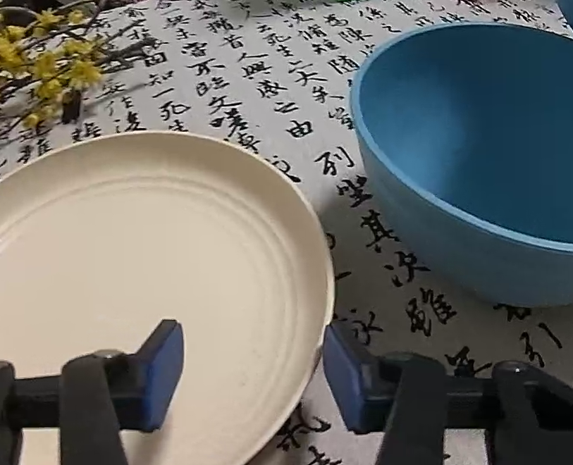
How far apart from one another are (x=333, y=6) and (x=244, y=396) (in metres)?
0.35

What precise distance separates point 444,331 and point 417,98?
113 mm

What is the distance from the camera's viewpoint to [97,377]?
0.268 feet

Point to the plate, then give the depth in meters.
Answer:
(112, 257), 0.251 meters

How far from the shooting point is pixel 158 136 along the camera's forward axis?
10.59 inches

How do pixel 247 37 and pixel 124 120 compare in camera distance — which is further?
pixel 247 37

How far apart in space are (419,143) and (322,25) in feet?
0.65

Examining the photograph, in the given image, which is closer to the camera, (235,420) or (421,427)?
(421,427)

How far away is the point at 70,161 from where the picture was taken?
26.7cm

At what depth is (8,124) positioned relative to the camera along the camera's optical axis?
1.138 ft

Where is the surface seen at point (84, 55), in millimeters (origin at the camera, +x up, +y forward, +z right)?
(123, 330, -139)

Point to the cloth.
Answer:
[464, 335]

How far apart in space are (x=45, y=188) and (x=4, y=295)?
64 millimetres

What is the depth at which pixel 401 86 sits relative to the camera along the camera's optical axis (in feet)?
0.78

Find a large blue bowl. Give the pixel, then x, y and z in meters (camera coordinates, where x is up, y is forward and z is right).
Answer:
(521,158), at (0.038, 0.256, 0.125)

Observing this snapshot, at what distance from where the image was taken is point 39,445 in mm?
182

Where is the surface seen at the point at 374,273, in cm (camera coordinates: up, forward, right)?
(-1.9, 23.4, 4.0)

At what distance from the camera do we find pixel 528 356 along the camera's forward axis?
0.648 feet

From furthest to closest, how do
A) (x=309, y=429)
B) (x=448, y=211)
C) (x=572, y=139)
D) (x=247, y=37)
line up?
1. (x=247, y=37)
2. (x=572, y=139)
3. (x=309, y=429)
4. (x=448, y=211)

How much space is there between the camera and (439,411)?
0.247ft
